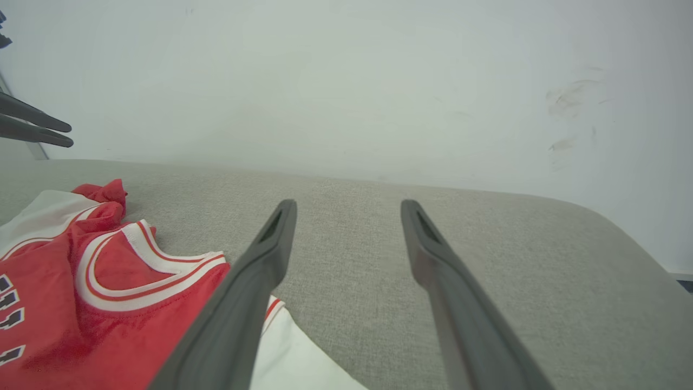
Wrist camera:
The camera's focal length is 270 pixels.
### Which is farther out, the point at (432, 207) or the point at (418, 64)?
point at (418, 64)

### Range to the point at (279, 338)? Measure in centimeters. Digits only.
19.3

### how far away is the point at (98, 86) from the camera in this shot
Measure in centimeters. Digits only.
64.1

### Check whether the point at (89, 195) lies at a greater depth than the point at (97, 42). Answer yes or no.
no

### need distance the point at (279, 338) to the point at (520, 255)
Measure in centimeters. Digits only.
25.6

### Can you estimate how far the point at (97, 42) is from the point at (98, 86)? Measure in centimeters. Digits only.
11.2

